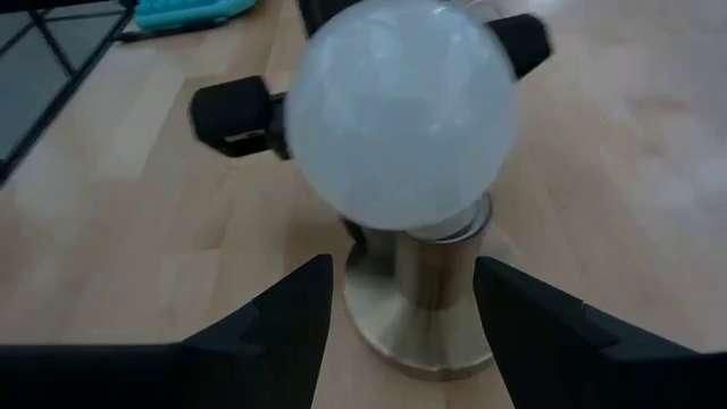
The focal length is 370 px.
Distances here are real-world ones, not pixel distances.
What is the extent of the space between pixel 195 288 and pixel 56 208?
15.3 cm

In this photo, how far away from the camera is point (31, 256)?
0.25 m

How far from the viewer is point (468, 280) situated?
0.577 feet

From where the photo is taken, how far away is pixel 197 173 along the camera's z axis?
0.947 ft

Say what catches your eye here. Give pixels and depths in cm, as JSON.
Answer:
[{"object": "bulb", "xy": [398, 114], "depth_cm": 8.8}]

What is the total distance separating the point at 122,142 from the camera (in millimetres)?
322

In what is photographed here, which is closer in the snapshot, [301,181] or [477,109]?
[477,109]

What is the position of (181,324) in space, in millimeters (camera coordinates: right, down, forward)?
(-106, 67, 210)

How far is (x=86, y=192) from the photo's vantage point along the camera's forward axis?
28.8 cm

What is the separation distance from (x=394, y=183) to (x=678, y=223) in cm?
22.0

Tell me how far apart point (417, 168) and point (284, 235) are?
168mm

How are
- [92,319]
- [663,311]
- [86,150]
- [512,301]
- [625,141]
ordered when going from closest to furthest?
[512,301] < [663,311] < [92,319] < [625,141] < [86,150]

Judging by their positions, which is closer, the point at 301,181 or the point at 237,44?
the point at 301,181

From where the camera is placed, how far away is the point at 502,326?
9.2cm

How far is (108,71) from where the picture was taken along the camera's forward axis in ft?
1.33

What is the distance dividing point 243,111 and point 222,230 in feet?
0.35

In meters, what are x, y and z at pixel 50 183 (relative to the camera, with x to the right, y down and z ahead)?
(-0.258, -0.019, 0.299)

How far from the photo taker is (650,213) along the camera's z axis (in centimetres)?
22.5
